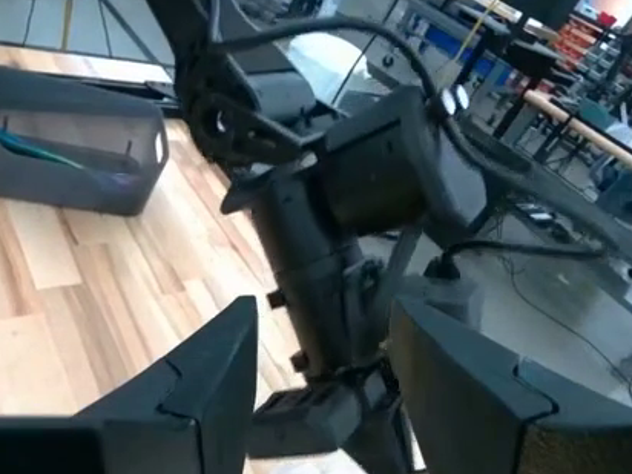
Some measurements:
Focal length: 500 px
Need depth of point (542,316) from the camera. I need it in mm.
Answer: 2602 mm
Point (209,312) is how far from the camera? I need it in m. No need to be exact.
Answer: 0.50 m
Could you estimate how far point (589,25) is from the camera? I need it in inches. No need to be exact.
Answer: 139 in
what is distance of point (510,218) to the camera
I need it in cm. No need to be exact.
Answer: 298 cm
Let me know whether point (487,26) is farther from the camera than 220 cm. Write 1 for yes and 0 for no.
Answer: 1
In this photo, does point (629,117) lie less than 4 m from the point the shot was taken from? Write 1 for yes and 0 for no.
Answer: 1
